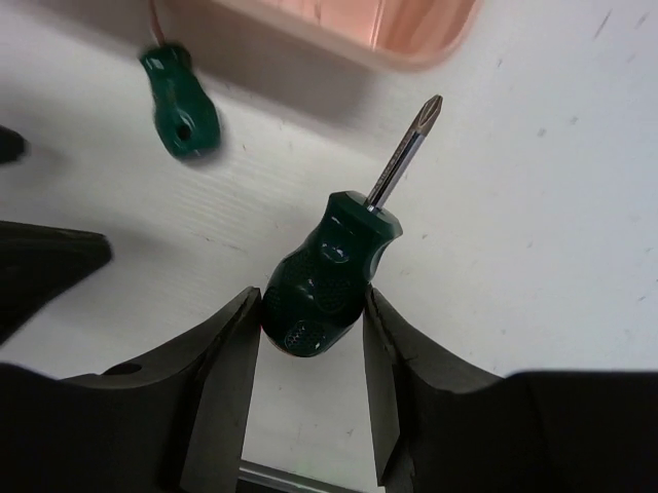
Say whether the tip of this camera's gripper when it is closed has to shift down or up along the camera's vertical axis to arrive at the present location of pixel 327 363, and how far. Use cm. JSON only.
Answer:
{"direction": "down", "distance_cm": 6.1}

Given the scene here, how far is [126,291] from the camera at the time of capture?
0.26 metres

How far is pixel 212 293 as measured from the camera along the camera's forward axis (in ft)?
0.86

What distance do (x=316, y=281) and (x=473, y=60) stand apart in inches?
7.29

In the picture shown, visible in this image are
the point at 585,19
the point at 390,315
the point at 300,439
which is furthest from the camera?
the point at 300,439

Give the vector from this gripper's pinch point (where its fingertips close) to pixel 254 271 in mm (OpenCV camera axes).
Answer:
(-42, -4, 110)

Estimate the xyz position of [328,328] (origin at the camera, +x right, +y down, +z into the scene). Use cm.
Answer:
(0.0, 2.4, 12.8)

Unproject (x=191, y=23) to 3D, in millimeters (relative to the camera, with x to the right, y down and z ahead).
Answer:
(-75, -125, 217)

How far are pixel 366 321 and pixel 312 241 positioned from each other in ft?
0.10

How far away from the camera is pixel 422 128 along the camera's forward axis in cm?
12.7

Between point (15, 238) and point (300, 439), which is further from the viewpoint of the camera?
point (300, 439)

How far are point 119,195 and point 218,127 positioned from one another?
79 mm

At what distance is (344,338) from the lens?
278 millimetres

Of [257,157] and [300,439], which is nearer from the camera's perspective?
[257,157]

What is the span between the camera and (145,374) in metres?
0.07

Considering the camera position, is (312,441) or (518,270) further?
(312,441)

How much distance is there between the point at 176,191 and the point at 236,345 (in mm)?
162

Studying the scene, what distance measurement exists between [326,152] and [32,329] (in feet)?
0.73

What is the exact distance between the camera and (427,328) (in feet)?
0.92

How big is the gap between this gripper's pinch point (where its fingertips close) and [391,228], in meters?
0.04

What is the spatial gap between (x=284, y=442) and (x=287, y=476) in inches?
1.28

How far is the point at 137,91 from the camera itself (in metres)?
0.23

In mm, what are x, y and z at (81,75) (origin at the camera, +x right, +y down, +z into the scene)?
(-137, -98, 221)

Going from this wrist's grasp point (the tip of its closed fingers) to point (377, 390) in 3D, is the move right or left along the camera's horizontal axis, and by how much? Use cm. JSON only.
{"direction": "right", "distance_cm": 1.9}

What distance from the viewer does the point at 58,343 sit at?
26.4cm

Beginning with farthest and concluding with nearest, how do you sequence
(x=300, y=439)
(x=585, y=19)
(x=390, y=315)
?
(x=300, y=439) > (x=585, y=19) > (x=390, y=315)

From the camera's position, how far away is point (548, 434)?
0.03 metres
